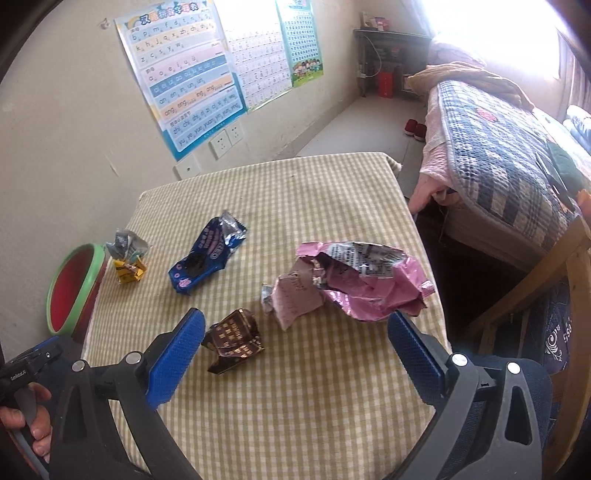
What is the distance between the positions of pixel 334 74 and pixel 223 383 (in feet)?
6.117

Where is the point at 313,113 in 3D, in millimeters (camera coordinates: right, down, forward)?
(111, -874, 1283)

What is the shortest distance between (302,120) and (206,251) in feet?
4.001

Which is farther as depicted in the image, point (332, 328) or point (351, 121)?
point (351, 121)

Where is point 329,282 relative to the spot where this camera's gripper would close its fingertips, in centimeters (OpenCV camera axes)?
(3.1, -0.4, 8.7)

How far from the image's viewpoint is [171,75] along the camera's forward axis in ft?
1.603

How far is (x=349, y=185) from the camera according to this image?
0.344 m

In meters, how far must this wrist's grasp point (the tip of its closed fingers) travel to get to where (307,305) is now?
0.100

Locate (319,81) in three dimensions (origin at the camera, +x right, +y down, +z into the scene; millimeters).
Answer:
(155, -1107, 1200)

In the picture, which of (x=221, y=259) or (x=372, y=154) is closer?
(x=221, y=259)

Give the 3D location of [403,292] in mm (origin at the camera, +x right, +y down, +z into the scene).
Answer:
(91, 37, 174)

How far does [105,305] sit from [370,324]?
42.1 centimetres

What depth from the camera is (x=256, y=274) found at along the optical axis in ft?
0.909

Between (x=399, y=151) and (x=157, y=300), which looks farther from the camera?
(x=399, y=151)

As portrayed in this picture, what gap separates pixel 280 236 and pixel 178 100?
653 mm

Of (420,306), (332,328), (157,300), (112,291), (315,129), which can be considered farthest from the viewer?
(315,129)

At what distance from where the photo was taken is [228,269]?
288 millimetres

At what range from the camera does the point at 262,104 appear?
0.895 meters

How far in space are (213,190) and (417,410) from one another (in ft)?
1.497

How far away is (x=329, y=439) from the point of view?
15.2cm

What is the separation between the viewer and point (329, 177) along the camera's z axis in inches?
14.29

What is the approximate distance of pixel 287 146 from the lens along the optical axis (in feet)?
3.860

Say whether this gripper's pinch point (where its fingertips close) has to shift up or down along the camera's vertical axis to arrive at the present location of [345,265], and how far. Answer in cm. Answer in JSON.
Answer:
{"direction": "up", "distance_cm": 2.1}

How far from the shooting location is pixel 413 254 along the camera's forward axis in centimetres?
25.0

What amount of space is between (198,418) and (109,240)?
2.057ft

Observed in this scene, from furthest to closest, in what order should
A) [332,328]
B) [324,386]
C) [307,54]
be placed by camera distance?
1. [307,54]
2. [332,328]
3. [324,386]

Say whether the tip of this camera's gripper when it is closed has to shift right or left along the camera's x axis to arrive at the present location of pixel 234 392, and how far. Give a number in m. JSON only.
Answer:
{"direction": "left", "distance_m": 0.064}
